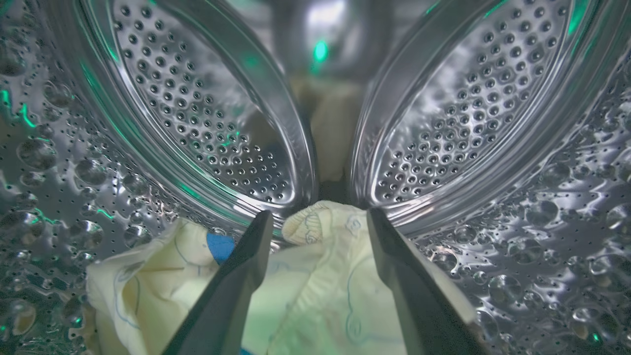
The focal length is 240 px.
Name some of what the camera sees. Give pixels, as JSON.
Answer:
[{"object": "cream-yellow clothes", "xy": [305, 291]}]

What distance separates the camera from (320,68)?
7.97 inches

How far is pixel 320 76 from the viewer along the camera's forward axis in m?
0.206

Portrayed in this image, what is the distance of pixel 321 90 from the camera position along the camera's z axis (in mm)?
211

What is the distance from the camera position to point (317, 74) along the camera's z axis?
205 mm

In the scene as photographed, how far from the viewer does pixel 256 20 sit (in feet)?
0.609

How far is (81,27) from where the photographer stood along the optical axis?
0.549 feet
